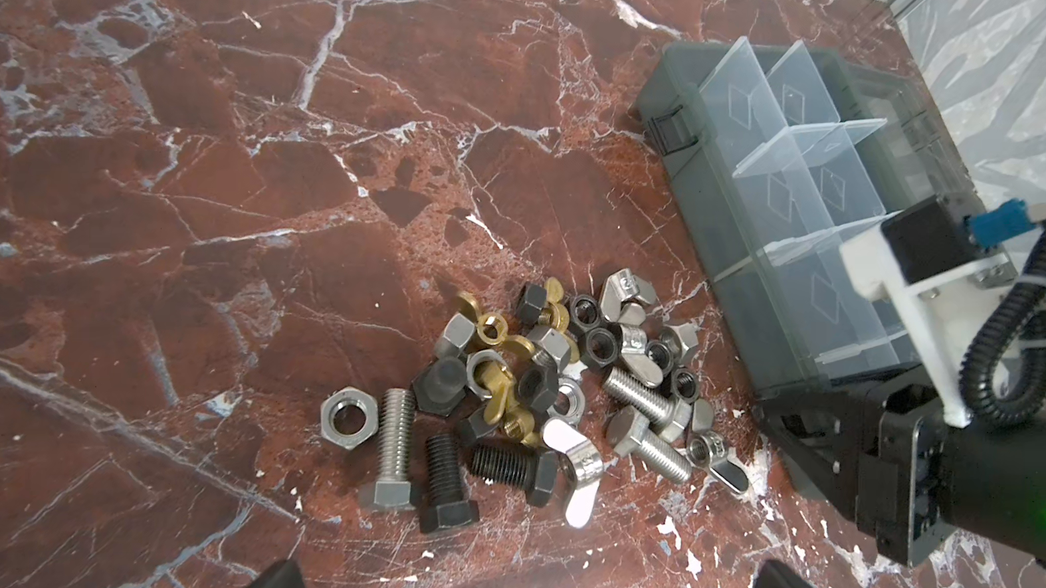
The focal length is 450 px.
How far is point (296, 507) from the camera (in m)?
0.193
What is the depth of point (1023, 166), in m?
0.517
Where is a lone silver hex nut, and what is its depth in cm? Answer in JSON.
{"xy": [348, 412], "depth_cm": 21.1}
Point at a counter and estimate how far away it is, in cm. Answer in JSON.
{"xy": [104, 213], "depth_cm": 19.8}
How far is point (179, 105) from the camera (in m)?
0.223
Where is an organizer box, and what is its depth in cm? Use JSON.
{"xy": [684, 165], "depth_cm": 30.8}
